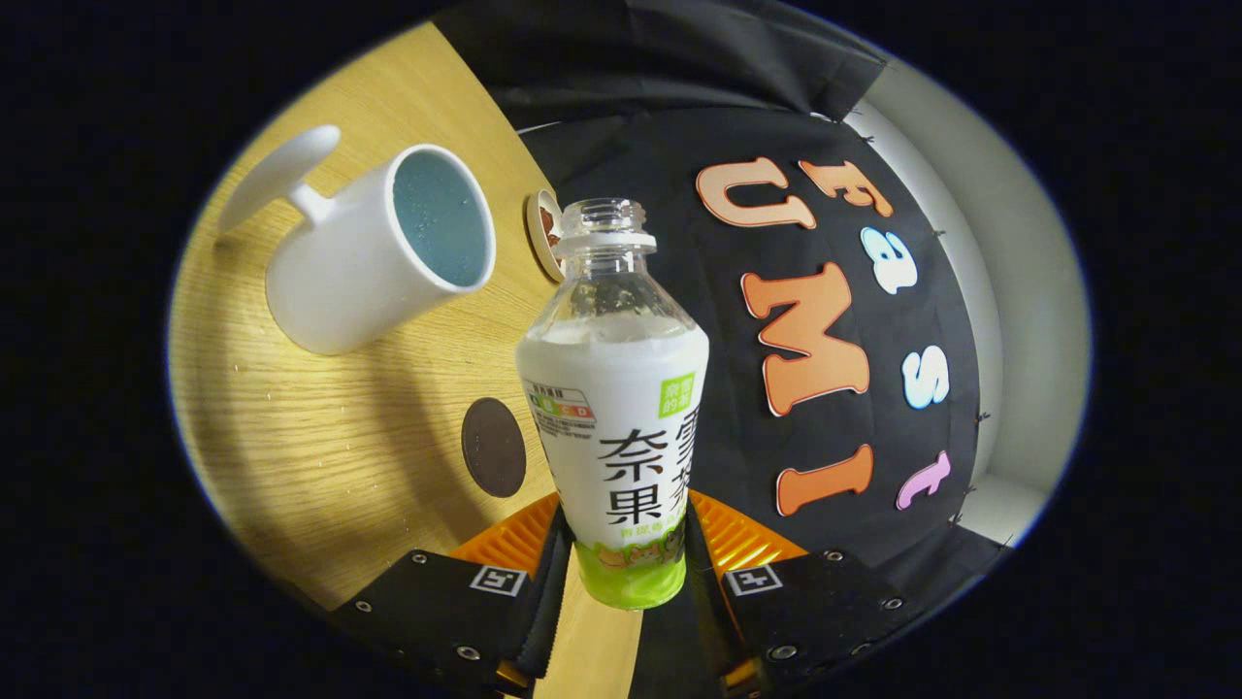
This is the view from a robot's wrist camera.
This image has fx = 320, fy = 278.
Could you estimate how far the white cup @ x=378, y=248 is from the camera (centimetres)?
It's about 6.0 cm away.

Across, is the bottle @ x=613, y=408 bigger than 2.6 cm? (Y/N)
Y

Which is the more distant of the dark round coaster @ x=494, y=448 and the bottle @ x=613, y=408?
The dark round coaster, by depth.

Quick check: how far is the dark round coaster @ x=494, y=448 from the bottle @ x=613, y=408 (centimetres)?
Approximately 22.5 cm.

